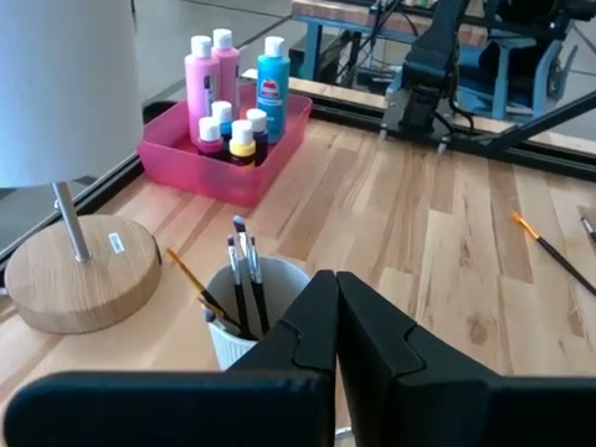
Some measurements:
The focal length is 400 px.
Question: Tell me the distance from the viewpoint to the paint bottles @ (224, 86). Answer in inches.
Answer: 24.1 inches

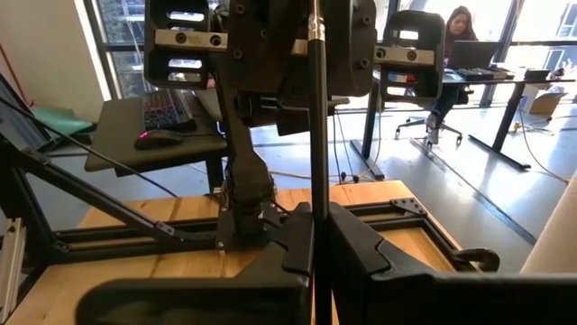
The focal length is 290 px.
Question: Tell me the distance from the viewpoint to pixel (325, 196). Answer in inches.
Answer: 3.8 inches

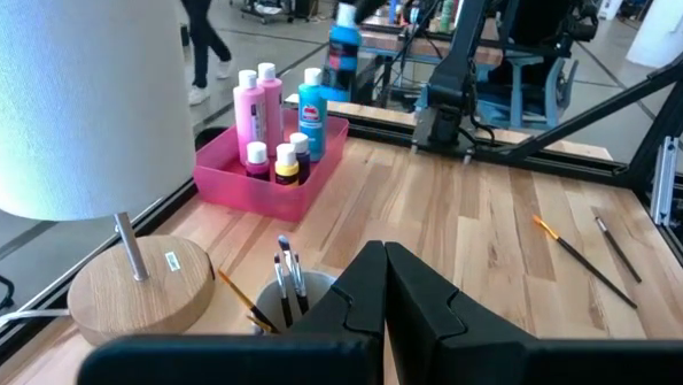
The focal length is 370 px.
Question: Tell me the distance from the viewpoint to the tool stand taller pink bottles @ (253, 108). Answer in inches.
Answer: 23.8 inches

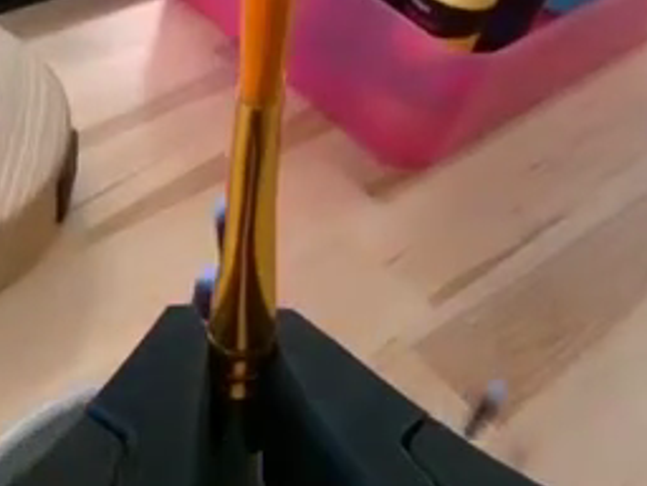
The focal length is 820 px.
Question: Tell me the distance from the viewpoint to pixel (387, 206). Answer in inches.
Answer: 13.6 inches

